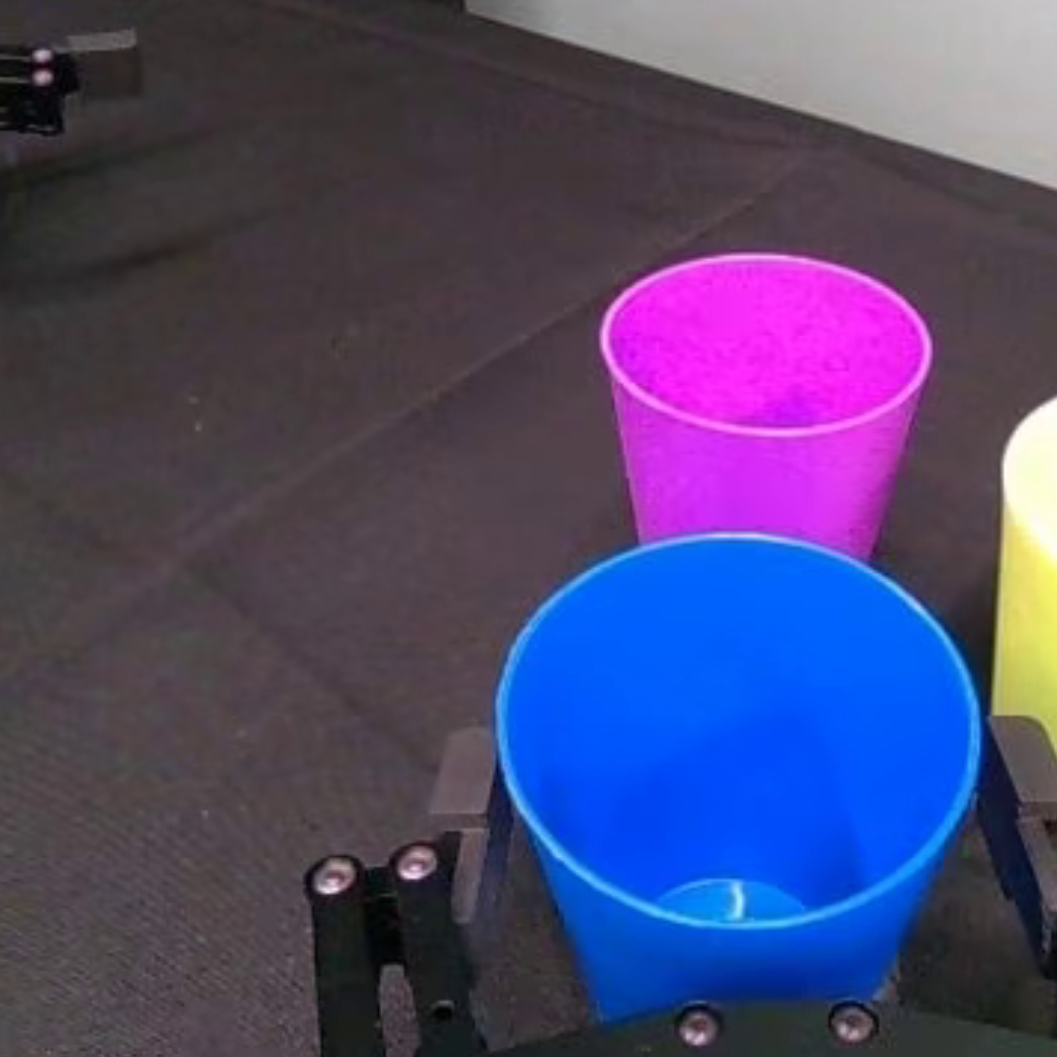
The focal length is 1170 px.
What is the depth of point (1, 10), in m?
0.643
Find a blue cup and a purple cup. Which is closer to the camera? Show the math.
Blue cup: at (734, 717), depth ≈ 18.7 cm
Purple cup: at (767, 375), depth ≈ 26.9 cm
Compare the depths: 18.7 < 26.9
Closer: blue cup
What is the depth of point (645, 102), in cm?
53.3
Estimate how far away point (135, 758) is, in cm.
24.4
